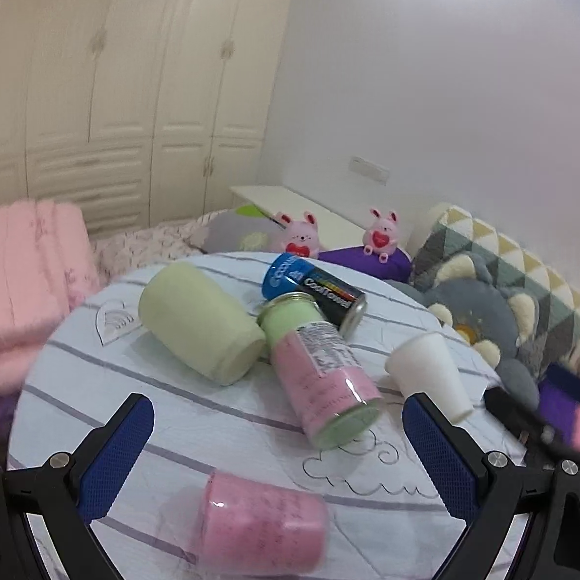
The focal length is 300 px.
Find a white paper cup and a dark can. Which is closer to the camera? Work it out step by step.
White paper cup: pixel (419, 365), depth: about 25.3 cm
Dark can: pixel (341, 301), depth: about 30.9 cm
Comparison: 25.3 < 30.9
Answer: white paper cup
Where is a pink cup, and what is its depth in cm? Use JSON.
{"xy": [257, 528], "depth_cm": 12.3}
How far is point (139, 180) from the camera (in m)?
1.586
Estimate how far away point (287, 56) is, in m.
1.466
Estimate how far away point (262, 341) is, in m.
0.259
